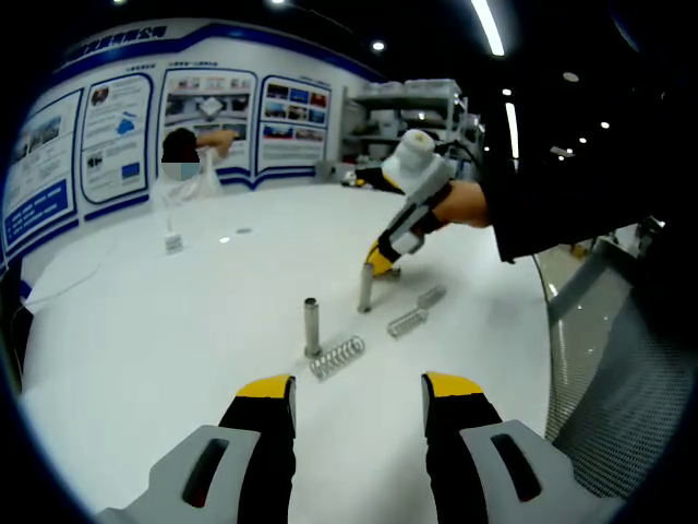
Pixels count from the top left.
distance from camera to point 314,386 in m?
0.168 meters.
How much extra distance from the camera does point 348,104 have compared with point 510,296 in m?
2.233 meters.
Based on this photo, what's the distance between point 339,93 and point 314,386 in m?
3.227 meters.
